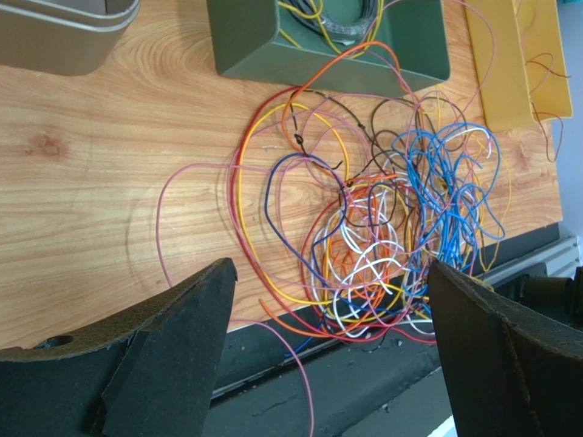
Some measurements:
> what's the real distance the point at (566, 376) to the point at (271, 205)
approximately 0.233m
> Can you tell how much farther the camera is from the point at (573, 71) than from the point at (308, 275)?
approximately 0.383m
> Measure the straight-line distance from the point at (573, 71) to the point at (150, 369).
approximately 0.865m
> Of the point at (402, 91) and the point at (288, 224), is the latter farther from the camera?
no
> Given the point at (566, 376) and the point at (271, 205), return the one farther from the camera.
the point at (271, 205)
